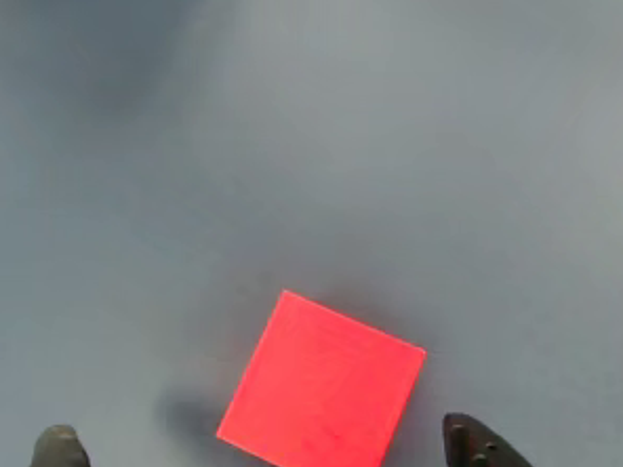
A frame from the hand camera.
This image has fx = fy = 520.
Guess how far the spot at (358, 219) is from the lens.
16.3 centimetres, roughly.
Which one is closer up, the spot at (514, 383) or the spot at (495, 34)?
The spot at (514, 383) is nearer the lens.
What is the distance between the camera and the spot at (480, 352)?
Depth: 15.0 centimetres.
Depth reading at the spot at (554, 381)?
Close to 14.6 centimetres.
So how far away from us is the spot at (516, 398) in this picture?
About 14.6 centimetres from the camera.
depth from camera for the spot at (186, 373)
It's about 15.5 centimetres away.
